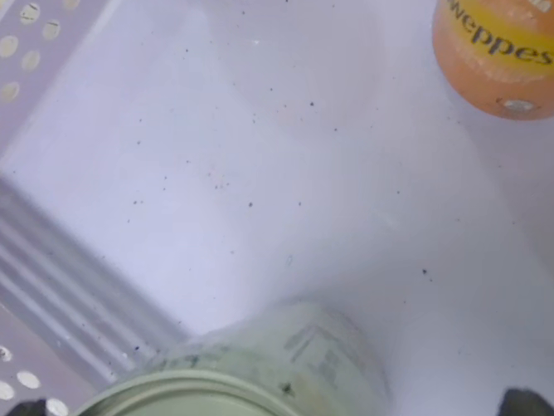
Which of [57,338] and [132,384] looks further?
[57,338]

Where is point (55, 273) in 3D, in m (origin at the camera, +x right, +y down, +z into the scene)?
(-0.093, 0.024, 0.240)

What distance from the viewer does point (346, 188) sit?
22.5 cm

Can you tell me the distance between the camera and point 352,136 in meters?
0.227

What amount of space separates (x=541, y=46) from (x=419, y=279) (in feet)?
0.326

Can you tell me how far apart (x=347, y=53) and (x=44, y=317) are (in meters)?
0.162

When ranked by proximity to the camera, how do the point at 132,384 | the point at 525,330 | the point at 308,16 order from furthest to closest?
the point at 308,16
the point at 525,330
the point at 132,384

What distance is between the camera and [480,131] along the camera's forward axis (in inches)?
8.63

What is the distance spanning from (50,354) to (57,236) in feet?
0.143

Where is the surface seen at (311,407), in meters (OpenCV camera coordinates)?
(0.005, 0.025, 0.083)

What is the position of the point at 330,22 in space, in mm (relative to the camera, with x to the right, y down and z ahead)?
(23, -75, 232)

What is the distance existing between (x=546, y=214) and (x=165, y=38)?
171 mm

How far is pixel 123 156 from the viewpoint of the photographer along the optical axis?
0.241 m

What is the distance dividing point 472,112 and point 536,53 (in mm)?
71

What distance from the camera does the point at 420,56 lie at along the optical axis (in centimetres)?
22.5

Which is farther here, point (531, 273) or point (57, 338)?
point (57, 338)

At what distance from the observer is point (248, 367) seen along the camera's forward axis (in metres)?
0.085

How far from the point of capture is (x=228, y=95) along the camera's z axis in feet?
0.775

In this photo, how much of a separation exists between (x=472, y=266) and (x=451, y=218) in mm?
18

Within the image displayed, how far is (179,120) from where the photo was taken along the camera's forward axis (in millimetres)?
238

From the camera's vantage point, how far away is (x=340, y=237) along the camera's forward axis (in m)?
0.224

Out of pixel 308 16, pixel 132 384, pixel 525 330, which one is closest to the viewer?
pixel 132 384
